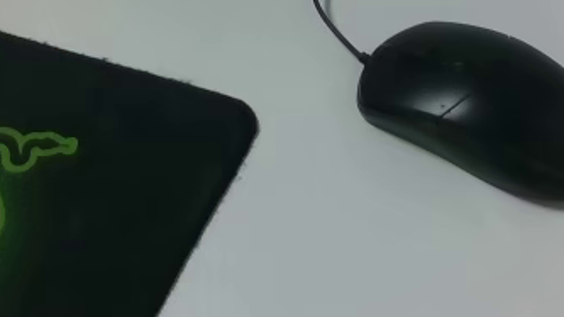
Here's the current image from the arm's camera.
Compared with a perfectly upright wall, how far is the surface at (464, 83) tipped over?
75 deg

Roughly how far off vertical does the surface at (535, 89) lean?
79 deg

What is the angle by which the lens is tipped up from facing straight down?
36 deg

